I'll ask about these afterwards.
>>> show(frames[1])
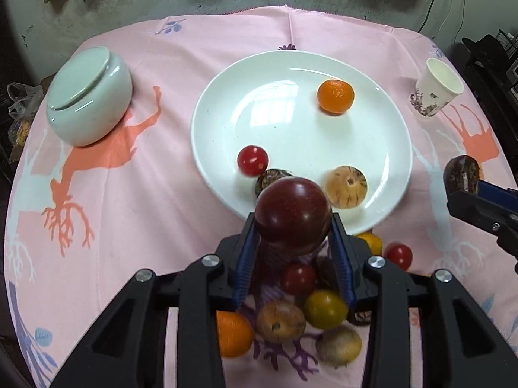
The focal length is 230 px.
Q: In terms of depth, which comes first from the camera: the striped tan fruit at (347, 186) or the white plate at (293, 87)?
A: the striped tan fruit
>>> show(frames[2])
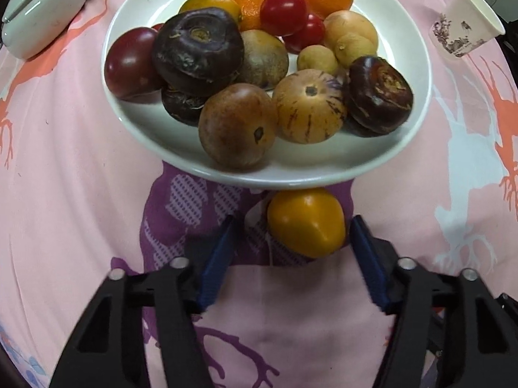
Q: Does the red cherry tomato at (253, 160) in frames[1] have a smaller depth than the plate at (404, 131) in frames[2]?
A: no
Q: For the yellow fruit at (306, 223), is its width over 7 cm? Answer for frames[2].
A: no
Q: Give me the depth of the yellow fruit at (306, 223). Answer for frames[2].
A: 10.4 cm
